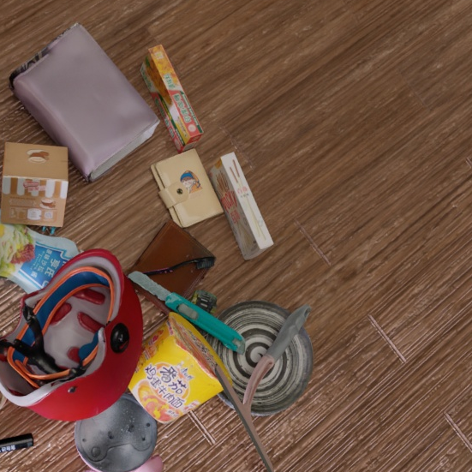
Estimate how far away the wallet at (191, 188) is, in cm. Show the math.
Opposite edges: (172, 156), (199, 222)
Real size ≈ 11.4 cm
Apparent size = sqrt((199 - 172)^2 + (222 - 156)^2) = 71 px
Focal length ≈ 790 px
Depth = focal length * real size / apparent size = 790 * 11.4 / 71 = 126.8 cm
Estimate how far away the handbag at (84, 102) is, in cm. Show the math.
Opposite edges: (39, 51), (126, 155)
Real size ≈ 20.8 cm
Apparent size = sqrt((126 - 39)^2 + (155 - 51)^2) = 136 px
Depth = focal length * real size / apparent size = 790 * 20.8 / 136 = 120.8 cm
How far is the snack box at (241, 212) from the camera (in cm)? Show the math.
Opposite edges: (219, 158), (260, 254)
Real size ≈ 16.4 cm
Apparent size = sqrt((260 - 219)^2 + (254 - 158)^2) = 104 px
Depth = focal length * real size / apparent size = 790 * 16.4 / 104 = 124.6 cm
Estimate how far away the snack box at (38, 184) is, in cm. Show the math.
Opposite edges: (34, 144), (34, 225)
Real size ≈ 11.9 cm
Apparent size = 225 - 144 = 81 px
Depth = focal length * real size / apparent size = 790 * 11.9 / 81 = 116.1 cm
